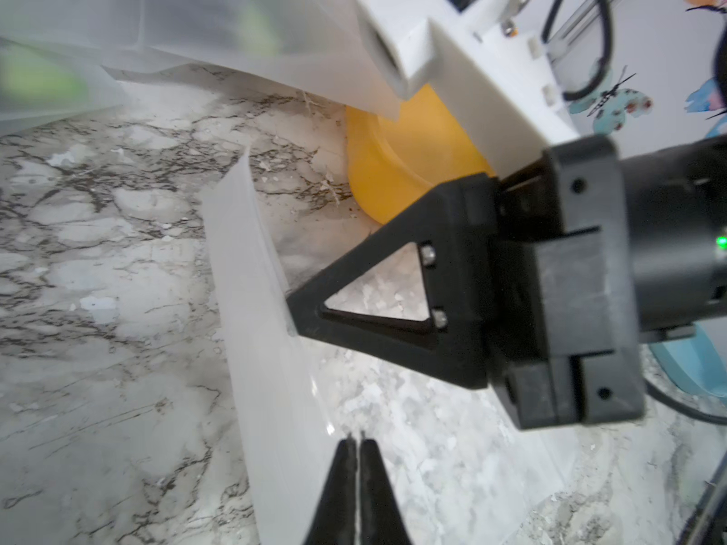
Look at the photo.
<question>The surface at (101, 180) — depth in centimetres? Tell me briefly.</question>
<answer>Around 18.0 cm.</answer>
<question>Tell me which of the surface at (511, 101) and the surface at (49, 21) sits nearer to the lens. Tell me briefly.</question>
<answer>The surface at (511, 101) sits closer.</answer>
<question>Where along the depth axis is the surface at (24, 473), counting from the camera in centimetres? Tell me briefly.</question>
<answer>12.4 cm, roughly.</answer>
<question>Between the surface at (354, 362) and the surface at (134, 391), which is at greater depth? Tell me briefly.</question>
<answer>That's the surface at (354, 362).</answer>
